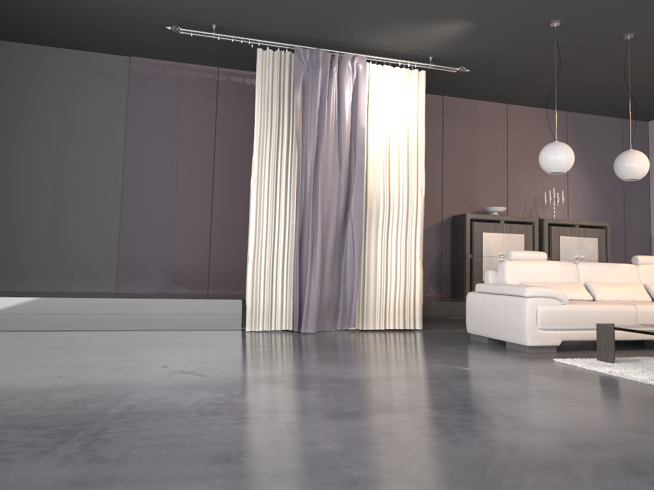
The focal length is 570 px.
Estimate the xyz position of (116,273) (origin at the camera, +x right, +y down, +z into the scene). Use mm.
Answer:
(-2339, 627, 6288)

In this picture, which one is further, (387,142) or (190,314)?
(387,142)

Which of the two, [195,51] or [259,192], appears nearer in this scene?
[259,192]

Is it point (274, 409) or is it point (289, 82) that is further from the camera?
point (289, 82)

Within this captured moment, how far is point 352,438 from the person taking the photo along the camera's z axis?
6.93ft

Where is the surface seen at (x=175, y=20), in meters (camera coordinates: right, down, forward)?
(-1.48, -1.92, 5.52)

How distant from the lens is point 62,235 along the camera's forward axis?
6.16 m

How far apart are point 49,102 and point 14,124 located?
433 millimetres

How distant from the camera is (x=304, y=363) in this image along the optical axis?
373 centimetres

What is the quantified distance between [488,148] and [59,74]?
5.45 m

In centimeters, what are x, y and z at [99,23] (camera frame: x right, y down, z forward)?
(-227, -193, 564)

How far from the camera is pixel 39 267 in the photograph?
607cm

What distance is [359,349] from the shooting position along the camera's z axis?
14.7 ft

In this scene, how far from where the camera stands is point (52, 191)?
20.2 ft

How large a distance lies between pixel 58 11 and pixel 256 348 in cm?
374

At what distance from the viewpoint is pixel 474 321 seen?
5.21 m

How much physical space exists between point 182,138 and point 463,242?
12.1 ft

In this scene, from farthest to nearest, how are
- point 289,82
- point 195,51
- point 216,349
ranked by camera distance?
point 195,51 > point 289,82 > point 216,349

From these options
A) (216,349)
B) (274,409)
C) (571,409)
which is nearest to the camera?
(274,409)

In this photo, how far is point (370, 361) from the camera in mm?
3907

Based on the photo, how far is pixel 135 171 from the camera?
252 inches

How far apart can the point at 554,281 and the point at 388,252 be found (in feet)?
5.41

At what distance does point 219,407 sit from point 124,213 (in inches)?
170
